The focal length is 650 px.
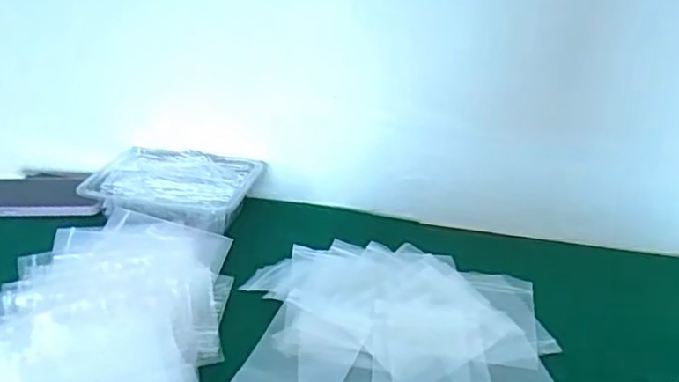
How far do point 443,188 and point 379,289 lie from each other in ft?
0.73

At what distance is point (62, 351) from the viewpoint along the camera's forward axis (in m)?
0.46

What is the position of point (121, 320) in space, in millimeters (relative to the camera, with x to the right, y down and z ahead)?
(-164, 98, 488)

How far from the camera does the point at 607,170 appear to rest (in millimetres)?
737

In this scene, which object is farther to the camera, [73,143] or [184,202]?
[73,143]

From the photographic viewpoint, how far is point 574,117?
0.76 metres

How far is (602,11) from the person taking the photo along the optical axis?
0.75 m

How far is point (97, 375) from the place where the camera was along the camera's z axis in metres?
0.46

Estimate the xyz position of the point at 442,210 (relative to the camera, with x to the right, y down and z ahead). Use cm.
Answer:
(12.4, 2.4, 77.5)

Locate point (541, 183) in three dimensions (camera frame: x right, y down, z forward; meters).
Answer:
(0.239, -0.009, 0.763)

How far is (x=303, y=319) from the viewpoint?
0.57 m

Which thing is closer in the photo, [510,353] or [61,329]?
[61,329]

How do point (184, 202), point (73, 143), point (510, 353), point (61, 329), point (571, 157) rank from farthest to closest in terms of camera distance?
point (73, 143), point (571, 157), point (184, 202), point (510, 353), point (61, 329)

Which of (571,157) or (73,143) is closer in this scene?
(571,157)

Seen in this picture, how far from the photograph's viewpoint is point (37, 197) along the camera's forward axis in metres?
0.75

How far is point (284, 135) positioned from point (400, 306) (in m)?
0.38

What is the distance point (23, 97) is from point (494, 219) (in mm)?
680

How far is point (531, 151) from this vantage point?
775mm

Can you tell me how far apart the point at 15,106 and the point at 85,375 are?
23.87 inches

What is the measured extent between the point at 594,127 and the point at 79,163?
28.04 inches

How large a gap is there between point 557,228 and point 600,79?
17.9cm

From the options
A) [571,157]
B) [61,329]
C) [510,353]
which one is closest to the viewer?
[61,329]

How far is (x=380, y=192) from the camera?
2.577 ft
